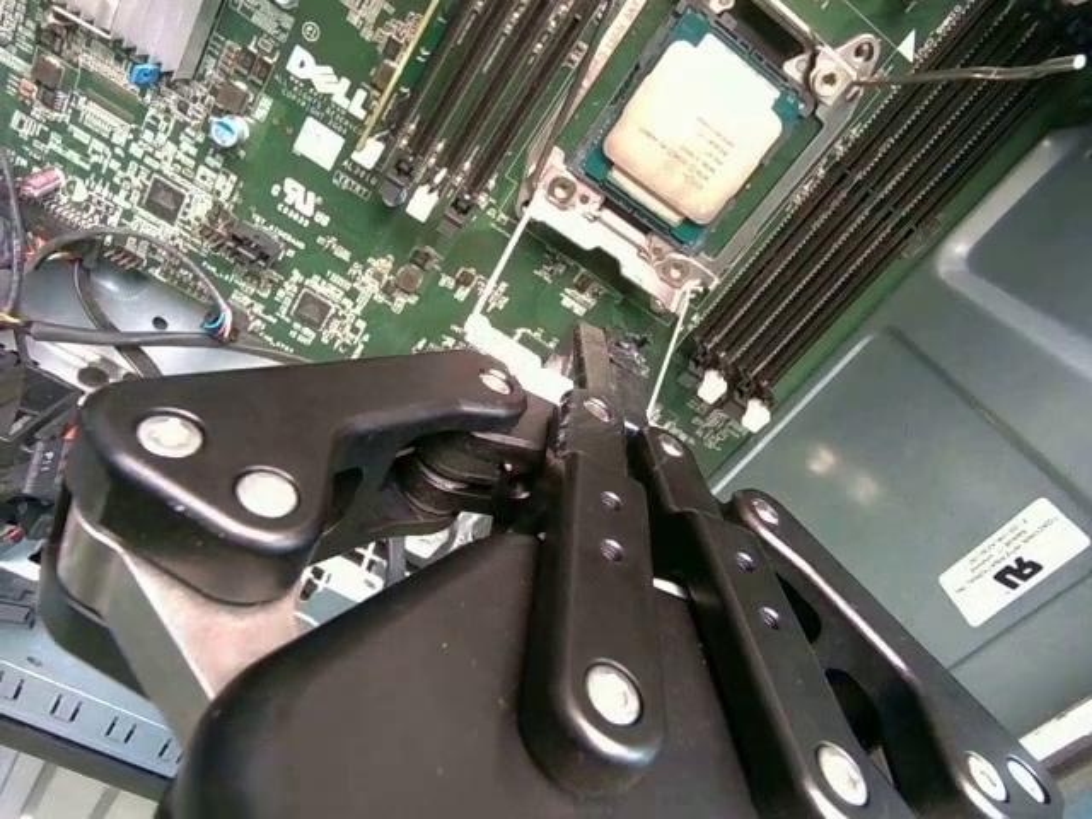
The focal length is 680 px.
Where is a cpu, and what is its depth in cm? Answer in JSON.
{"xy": [700, 120], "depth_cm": 20.0}
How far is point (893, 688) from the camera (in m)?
0.093
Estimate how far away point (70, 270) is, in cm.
23.6
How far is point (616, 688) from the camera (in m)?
0.063
